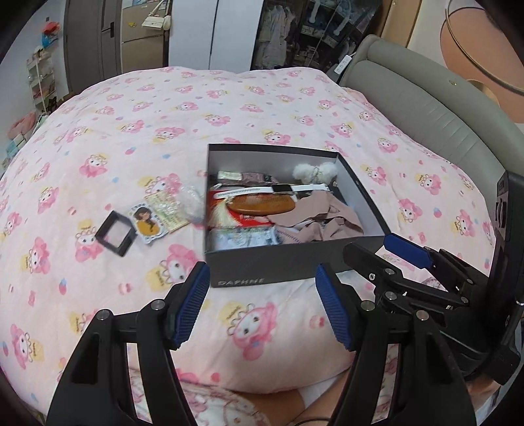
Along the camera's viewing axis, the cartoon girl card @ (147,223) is 33.0 centimeters out.
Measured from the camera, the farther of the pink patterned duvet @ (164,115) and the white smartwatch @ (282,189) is the pink patterned duvet.
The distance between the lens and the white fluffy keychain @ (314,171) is 42.6 centimeters.
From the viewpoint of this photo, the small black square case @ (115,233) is 30.6 centimeters away.
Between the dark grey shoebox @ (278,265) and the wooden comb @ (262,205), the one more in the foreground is the dark grey shoebox.
